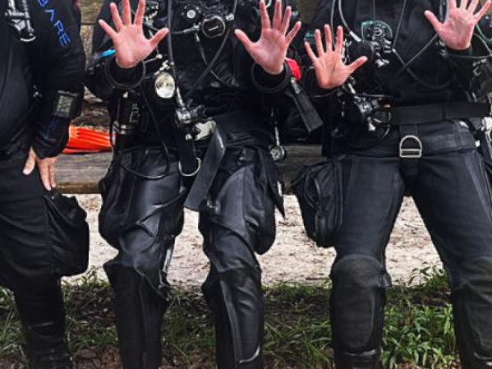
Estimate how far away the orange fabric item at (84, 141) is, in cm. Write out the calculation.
Opposite edges: (64, 148), (111, 148)
Real size ≈ 27.7 cm
Size in the image = 111 - 64 = 47 px
Focal length ≈ 780 px
Depth = focal length × real size / size in the image = 780 × 27.7 / 47 = 459.7 cm
